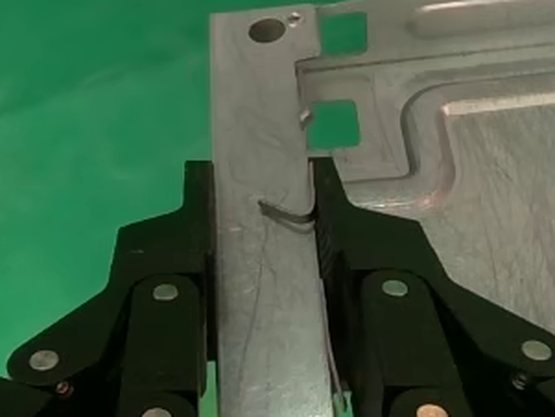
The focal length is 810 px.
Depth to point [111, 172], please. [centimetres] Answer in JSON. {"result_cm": 27.5}
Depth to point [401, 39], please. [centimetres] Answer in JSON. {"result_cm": 20.4}
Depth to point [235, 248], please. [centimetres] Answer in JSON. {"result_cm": 14.9}
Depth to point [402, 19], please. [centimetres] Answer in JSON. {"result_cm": 20.0}
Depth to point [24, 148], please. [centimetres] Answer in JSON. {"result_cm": 28.8}
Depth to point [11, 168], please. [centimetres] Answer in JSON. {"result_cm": 28.6}
